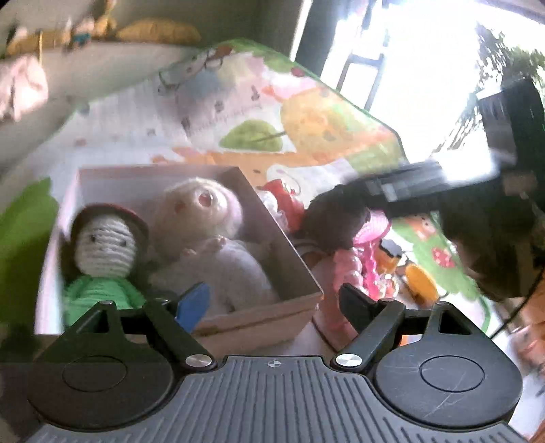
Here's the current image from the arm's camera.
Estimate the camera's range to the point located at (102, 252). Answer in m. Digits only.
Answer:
0.16
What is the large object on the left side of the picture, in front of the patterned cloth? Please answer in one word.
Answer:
Box
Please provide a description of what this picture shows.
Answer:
An open box holding several soft toys rests on a surface with a colorful patterned cloth, while more colorful items lie beside it and black gripper parts appear in the foreground and at the right.
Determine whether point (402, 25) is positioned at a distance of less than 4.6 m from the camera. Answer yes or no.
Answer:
yes
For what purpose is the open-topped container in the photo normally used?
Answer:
It is normally used for storing or carrying items.
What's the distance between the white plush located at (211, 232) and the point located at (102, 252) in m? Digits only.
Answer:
0.09
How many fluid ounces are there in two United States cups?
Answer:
There are 16 fluid ounces in two United States cups.
